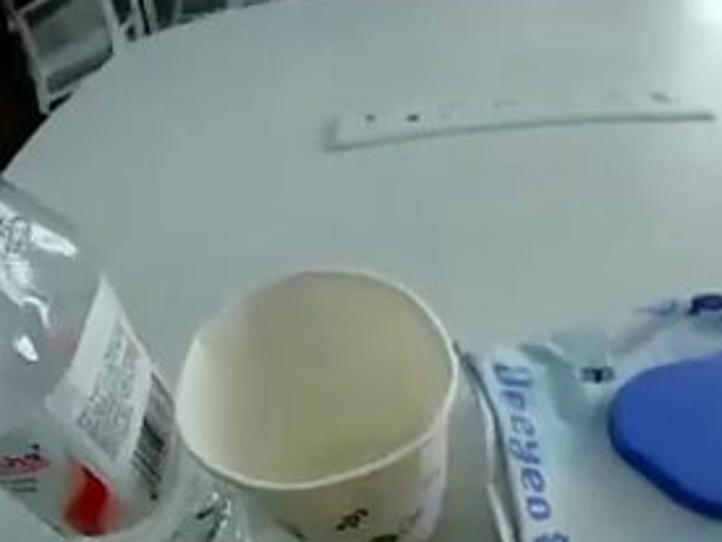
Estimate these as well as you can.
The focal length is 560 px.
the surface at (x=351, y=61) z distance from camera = 0.536 metres
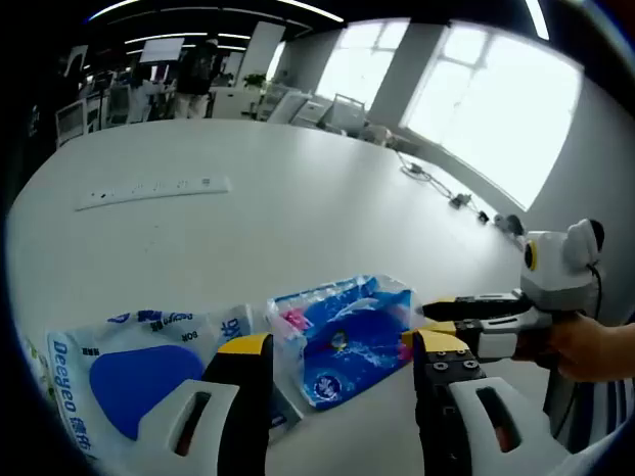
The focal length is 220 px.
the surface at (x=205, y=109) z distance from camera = 2.079 metres
